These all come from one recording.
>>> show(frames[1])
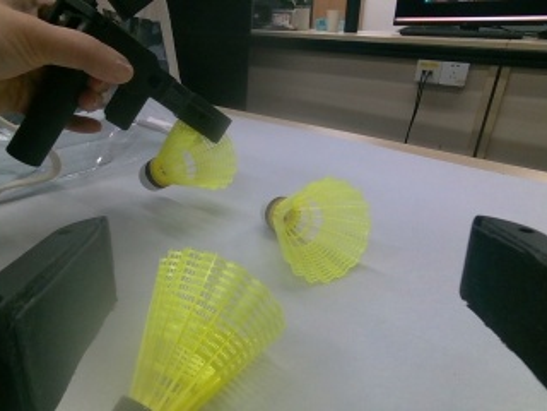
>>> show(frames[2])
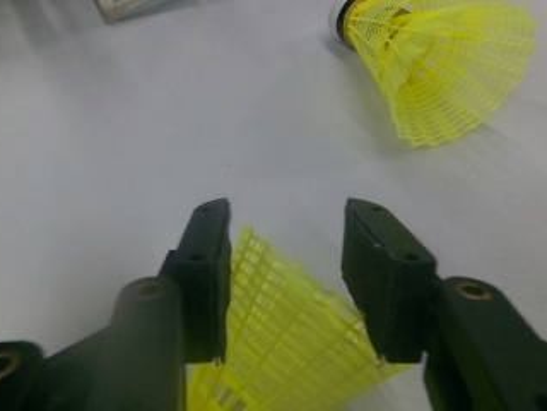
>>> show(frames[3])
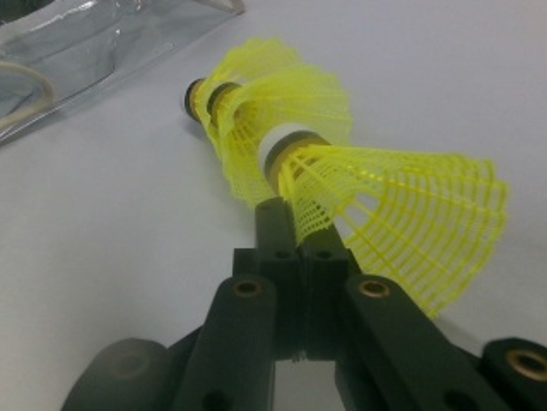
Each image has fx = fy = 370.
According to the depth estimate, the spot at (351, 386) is 6.7cm from the camera.
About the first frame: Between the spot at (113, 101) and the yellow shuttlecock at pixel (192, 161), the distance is 7.6cm.
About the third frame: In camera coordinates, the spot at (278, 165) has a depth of 12.5cm.
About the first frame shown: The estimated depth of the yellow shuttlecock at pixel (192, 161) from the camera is 29.8cm.
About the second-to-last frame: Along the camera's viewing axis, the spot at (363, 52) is 19.9cm out.
